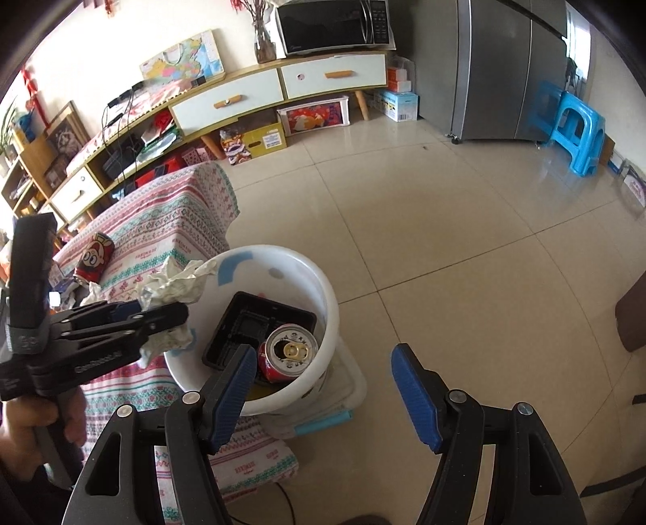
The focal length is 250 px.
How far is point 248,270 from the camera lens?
0.996 ft

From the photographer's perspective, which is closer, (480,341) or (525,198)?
(480,341)

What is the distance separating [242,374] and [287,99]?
1138 mm

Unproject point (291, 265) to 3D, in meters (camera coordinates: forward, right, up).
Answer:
(0.283, -0.037, 0.022)

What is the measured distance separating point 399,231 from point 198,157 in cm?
103.1

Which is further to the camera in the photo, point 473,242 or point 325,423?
point 473,242

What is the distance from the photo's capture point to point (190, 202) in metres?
0.36

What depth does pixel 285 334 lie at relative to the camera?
22.6cm

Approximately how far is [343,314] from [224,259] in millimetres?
333

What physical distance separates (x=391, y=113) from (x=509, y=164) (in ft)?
2.10

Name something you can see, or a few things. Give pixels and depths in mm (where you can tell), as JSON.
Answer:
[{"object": "red drink can", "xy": [286, 353], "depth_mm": 219}, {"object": "black plastic tray", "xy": [250, 323], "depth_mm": 315}, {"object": "wad", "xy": [174, 284], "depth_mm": 172}, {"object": "red cartoon can", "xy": [93, 258]}]

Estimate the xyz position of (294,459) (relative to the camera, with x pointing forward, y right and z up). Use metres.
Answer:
(0.331, -0.049, -0.285)

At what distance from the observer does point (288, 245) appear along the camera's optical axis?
68.0cm

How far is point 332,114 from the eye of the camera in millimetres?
991

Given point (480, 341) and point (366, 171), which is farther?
point (366, 171)

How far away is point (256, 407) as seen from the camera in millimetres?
182

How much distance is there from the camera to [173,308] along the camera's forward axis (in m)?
0.17

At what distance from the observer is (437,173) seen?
2.541ft
